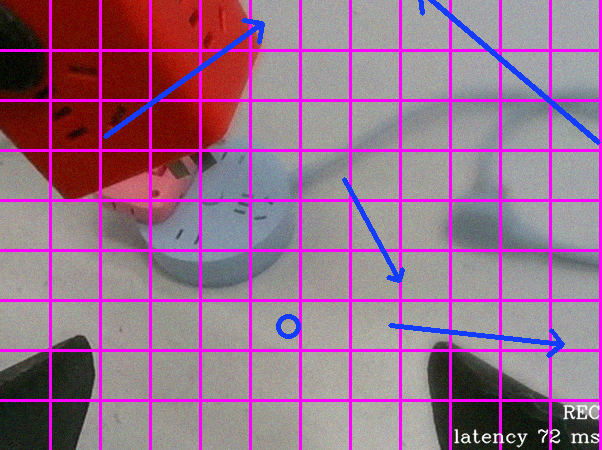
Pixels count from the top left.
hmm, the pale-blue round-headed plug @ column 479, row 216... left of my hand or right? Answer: right
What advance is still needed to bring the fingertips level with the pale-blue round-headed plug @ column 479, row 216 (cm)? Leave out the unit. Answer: 16.5
